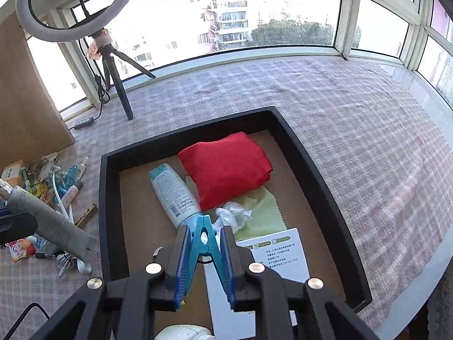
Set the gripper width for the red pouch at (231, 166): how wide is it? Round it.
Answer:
Roughly 11 cm.
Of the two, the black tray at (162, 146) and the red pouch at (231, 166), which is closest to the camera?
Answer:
I'd say the red pouch.
